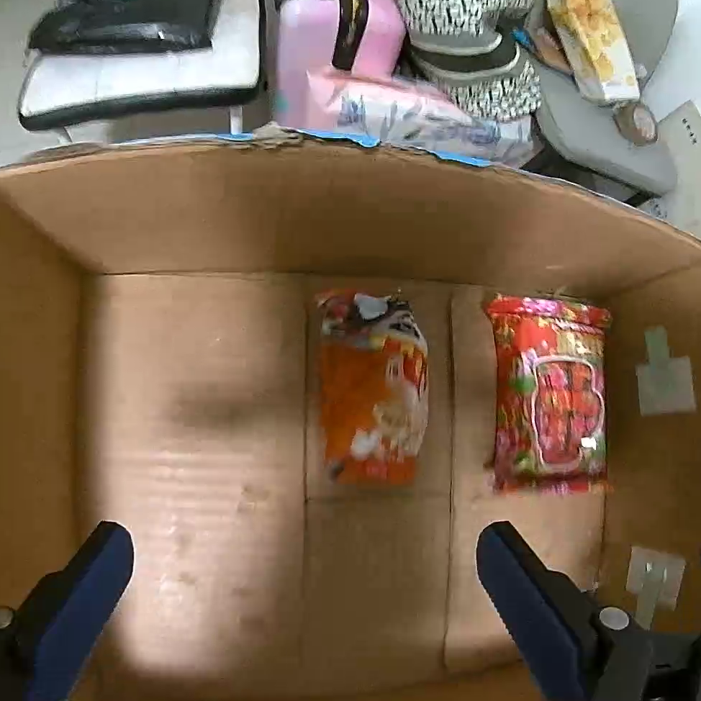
Should the operator aim the camera further right or left to push the red flowered snack bag located at x=549, y=393 out of the frame sooner?
[A] left
[B] right
[A] left
Suppose the open cardboard box located at x=184, y=247 moved straight down the image without any sideways drift. Would it end up in the left half of the frame?
[A] no
[B] yes
[B] yes
